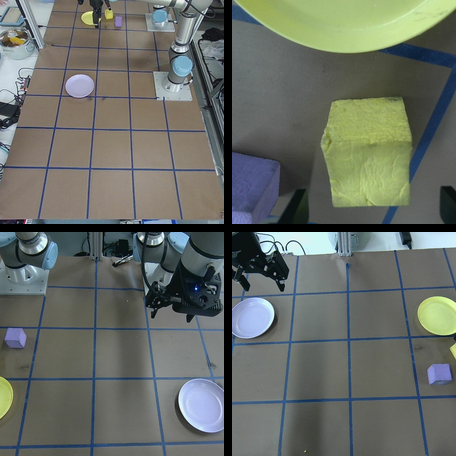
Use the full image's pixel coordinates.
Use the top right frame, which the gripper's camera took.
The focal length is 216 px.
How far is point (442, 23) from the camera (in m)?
0.151
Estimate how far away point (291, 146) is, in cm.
21.4
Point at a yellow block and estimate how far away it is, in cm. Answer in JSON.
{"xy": [367, 151], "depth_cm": 13.6}
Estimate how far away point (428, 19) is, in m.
0.137
